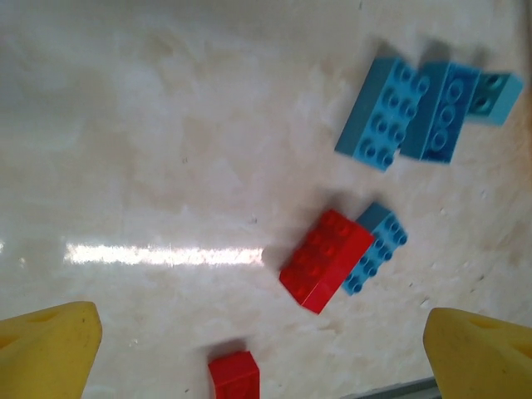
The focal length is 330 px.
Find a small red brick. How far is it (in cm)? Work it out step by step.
Location: (234, 376)
Opposite edges: (210, 374), (259, 374)
Apparent size = 259 − 210 = 49 px
True size ≈ 3.3 cm
Depth = focal length × true size / apparent size = 330 × 3.3 / 49 = 22.2 cm
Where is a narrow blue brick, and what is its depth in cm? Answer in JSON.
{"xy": [378, 248], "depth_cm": 23.0}
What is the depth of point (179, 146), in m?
0.175
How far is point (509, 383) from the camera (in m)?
0.064
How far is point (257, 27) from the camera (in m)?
0.171
